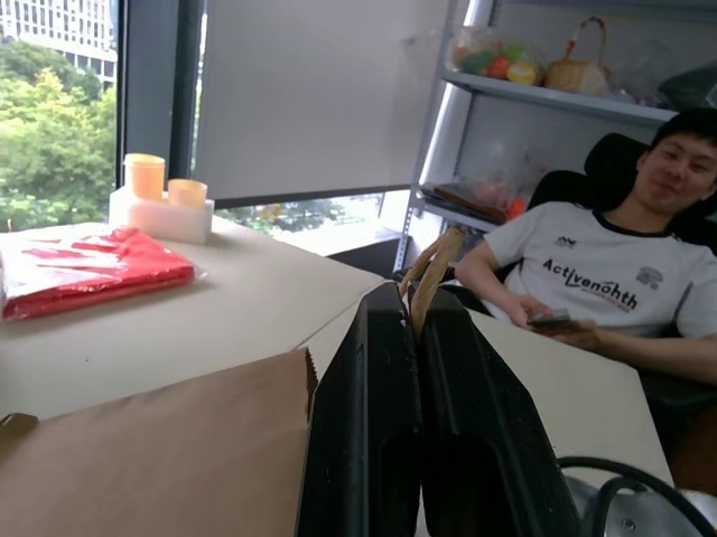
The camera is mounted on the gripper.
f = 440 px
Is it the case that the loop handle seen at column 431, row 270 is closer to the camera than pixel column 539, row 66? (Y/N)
Y
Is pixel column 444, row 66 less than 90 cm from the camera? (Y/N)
N
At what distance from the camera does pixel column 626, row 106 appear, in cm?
108.8
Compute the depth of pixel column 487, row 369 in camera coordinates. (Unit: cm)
6.6
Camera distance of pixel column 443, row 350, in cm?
6.8
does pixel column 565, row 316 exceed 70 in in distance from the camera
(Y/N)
N
